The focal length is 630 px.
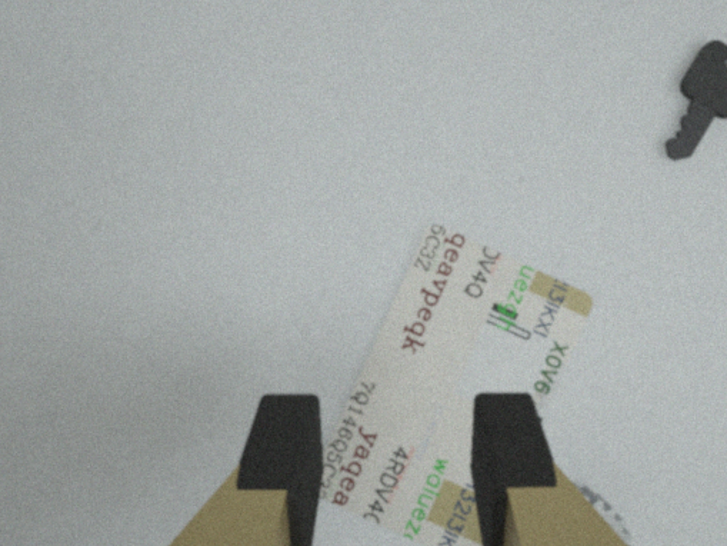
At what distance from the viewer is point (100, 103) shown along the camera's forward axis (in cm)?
18.9

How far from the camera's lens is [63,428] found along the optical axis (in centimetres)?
18.8

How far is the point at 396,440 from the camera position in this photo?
0.183 meters

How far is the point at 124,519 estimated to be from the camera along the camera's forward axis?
0.612ft

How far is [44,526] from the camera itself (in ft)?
0.615

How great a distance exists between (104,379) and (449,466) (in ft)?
0.336

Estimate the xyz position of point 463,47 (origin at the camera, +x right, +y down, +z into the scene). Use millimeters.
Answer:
(30, -68, 185)

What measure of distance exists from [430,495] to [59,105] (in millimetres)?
157

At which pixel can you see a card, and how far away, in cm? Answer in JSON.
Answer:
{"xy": [432, 380], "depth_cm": 18.3}

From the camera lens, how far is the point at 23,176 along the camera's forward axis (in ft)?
0.623

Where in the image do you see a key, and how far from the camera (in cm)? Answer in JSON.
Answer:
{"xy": [712, 93], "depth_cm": 17.9}

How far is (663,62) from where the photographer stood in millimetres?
183

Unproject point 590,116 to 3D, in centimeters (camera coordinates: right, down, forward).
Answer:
(6.9, -4.7, 18.3)

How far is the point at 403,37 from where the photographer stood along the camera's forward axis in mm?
186
